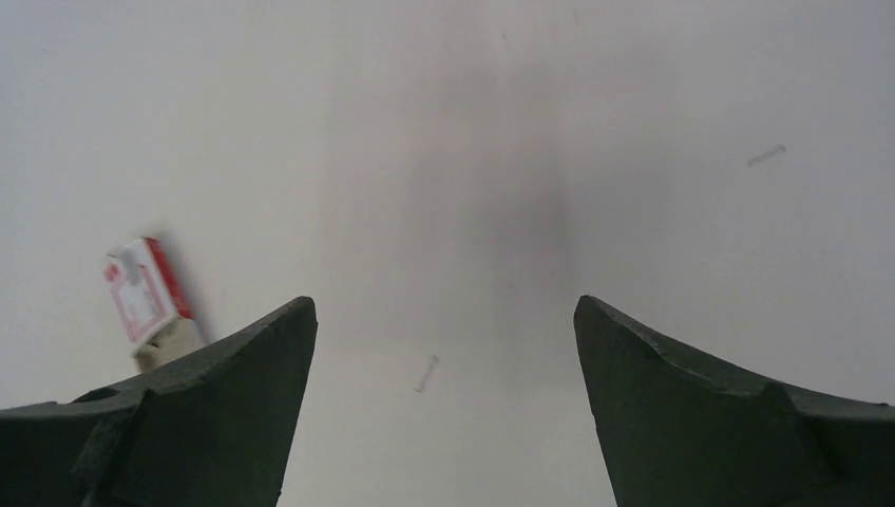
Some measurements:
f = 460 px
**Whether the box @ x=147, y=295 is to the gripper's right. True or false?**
False

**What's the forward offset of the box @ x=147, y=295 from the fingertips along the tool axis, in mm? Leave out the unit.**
68

